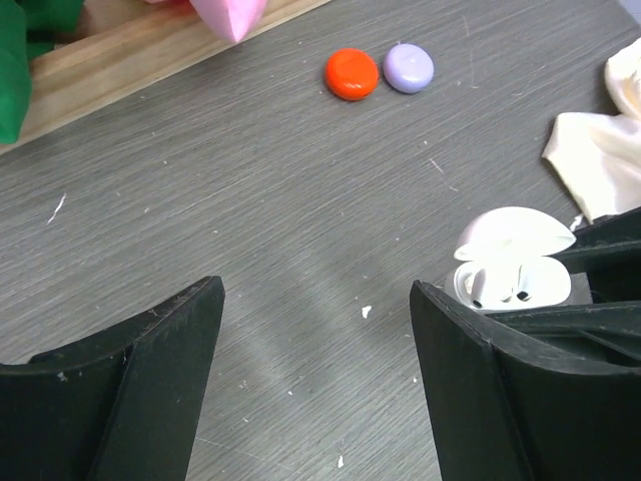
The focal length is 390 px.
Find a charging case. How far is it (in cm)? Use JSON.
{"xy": [506, 246], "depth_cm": 15.5}
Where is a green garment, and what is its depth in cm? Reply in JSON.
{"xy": [23, 25], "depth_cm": 23.1}
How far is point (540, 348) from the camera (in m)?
0.083
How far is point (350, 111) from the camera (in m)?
0.360
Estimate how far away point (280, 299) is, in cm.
29.5
